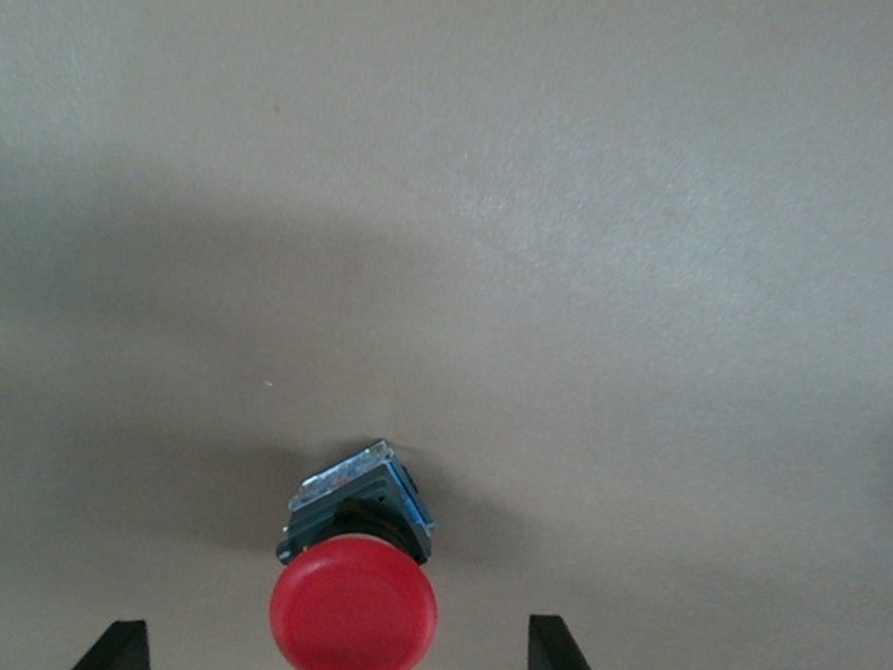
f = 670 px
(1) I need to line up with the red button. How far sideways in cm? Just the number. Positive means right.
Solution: 0.4
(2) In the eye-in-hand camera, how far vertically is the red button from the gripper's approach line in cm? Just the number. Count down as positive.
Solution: -1.4
